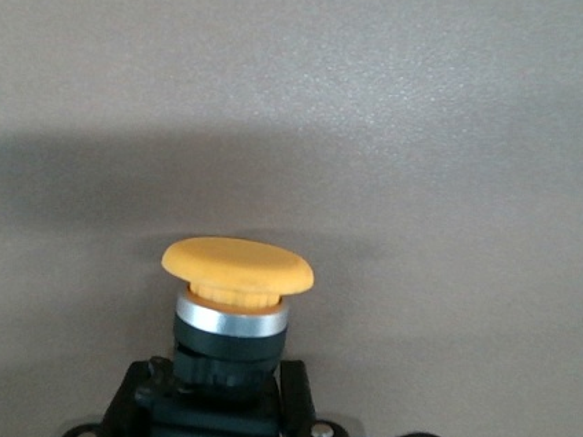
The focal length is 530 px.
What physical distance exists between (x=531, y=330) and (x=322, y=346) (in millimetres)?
66

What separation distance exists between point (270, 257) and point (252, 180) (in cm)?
2.8

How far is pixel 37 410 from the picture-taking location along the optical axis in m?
0.164

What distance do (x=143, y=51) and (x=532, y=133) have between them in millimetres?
119

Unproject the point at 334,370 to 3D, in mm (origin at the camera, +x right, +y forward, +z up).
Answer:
(13, 171, -48)

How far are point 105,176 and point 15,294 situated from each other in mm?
46

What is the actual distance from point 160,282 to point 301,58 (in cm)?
8.0

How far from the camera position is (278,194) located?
6.31 inches

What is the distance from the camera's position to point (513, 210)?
0.550ft

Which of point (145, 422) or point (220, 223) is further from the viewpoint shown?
point (220, 223)

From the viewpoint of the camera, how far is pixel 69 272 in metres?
0.158

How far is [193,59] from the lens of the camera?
0.152 metres

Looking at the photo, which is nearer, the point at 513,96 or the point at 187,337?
the point at 187,337

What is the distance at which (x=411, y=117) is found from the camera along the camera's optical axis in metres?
0.160

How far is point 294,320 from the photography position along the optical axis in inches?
6.57

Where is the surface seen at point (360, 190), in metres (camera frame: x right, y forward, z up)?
(0.021, 0.162, 0.009)

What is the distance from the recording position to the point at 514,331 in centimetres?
17.4

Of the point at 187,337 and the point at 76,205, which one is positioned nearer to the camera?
the point at 187,337

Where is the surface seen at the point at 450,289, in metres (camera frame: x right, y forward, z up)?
(0.049, 0.170, -0.022)

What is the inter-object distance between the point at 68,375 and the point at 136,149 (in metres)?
0.074

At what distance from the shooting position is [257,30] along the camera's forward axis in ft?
0.499
